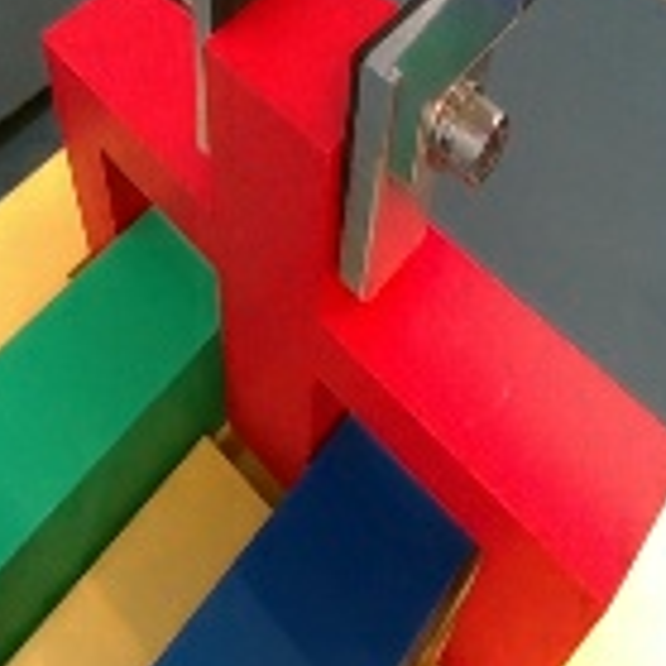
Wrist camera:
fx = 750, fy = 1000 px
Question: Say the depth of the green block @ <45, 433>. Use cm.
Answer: The depth is 17.2 centimeters.

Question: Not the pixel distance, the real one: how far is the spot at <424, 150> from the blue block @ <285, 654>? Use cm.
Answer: 7.9 centimeters

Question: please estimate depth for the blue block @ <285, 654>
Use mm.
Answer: 150 millimeters or so.

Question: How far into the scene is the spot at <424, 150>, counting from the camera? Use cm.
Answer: 12.4 centimeters, roughly.

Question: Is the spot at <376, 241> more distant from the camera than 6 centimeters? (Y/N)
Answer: Y.

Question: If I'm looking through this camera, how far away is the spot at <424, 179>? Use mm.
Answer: About 136 millimeters from the camera.

